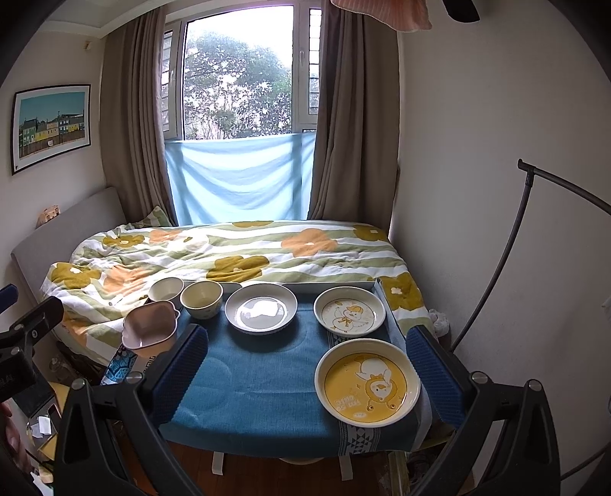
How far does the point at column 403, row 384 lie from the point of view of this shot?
36.1 cm
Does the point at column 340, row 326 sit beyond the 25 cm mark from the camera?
yes
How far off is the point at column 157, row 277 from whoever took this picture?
96.0 cm
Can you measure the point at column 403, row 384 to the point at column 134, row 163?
196.2 cm
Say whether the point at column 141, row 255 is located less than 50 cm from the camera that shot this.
no
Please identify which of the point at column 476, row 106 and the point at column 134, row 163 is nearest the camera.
the point at column 476, row 106
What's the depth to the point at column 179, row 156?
143.8 cm
